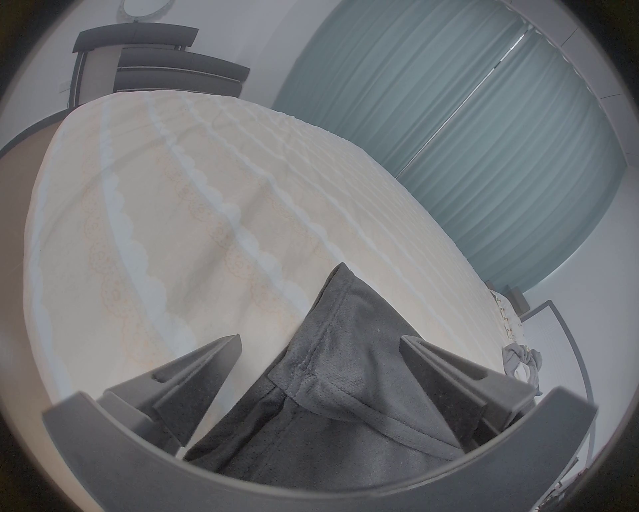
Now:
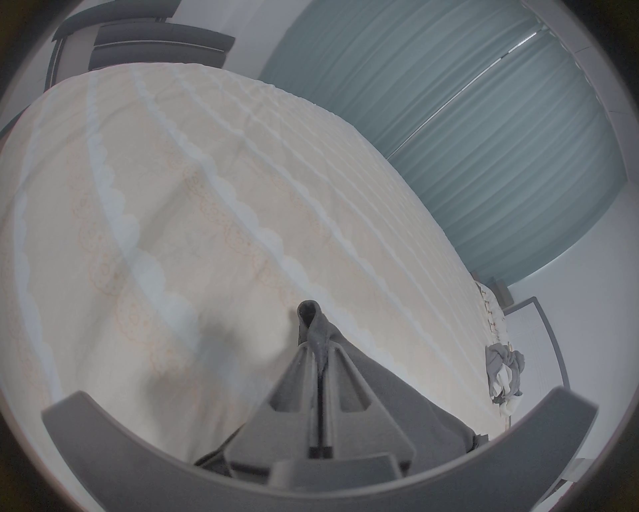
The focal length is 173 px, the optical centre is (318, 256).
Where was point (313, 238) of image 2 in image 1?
[345, 233]
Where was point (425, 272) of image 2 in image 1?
[434, 270]
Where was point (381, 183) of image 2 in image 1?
[392, 198]
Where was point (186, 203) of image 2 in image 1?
[263, 202]
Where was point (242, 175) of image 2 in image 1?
[293, 189]
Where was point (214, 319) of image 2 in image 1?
[291, 271]
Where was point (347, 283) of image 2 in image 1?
[371, 264]
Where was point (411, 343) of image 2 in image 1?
[425, 318]
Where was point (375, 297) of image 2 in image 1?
[393, 278]
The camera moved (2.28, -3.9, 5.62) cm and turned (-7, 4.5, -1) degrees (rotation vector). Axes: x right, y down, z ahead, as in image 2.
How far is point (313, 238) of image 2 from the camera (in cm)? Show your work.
Same point in image 1: (345, 233)
Lens distortion: small
With the camera's turn undone = (345, 233) rotated by (7, -4.5, 1) degrees = (332, 212)
Shift in y = 212 - 238 = -26 px
Pixels from centre = 212 - 256 = -44 px
Depth = (focal length * move down - pixels from centre * move ahead) / shift = (173 * (-3.9) - (-44) * 5.62) / (-26) = (-674.7 - (-247.28)) / (-26) = -427.42 / (-26) = 16.4 cm
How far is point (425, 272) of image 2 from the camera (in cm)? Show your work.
Same point in image 1: (434, 270)
Lens distortion: too large to triangulate
Depth ~ 31.1 cm
